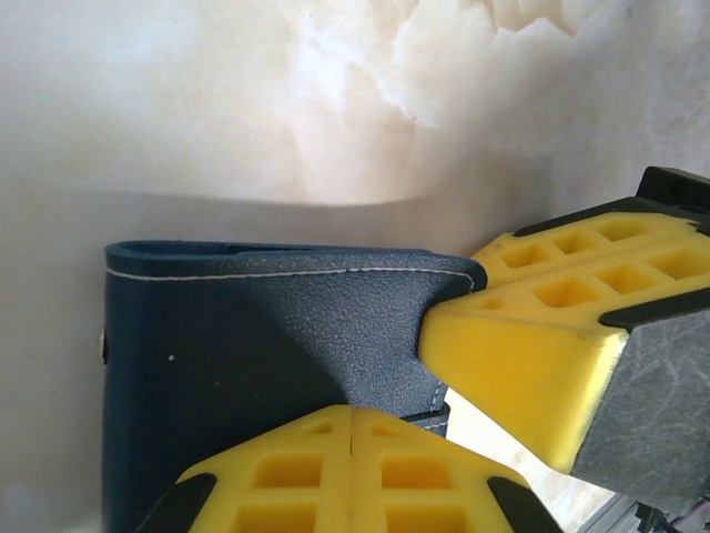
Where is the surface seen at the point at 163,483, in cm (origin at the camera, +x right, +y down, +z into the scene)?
(-3.1, 3.6, 7.4)

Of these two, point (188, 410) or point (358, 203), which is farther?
point (358, 203)

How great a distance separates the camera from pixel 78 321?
0.071m

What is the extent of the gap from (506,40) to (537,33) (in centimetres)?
1.3

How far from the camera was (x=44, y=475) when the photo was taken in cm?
7.5

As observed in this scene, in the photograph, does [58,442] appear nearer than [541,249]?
Yes

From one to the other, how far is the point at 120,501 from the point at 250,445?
23mm

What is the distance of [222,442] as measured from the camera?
7.8cm

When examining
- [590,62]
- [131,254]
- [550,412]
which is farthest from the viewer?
[590,62]

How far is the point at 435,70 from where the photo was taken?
98 mm

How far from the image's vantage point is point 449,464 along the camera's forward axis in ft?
0.223

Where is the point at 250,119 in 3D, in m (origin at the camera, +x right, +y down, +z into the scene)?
(-0.017, -0.027, 0.078)

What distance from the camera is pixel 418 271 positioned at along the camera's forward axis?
93 millimetres

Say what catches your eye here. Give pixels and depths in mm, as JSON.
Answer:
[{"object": "holder", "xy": [255, 355], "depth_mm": 77}]

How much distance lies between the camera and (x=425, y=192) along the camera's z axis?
108 mm

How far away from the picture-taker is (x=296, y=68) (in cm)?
8.0

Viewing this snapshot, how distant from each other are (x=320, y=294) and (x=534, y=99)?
0.288 ft
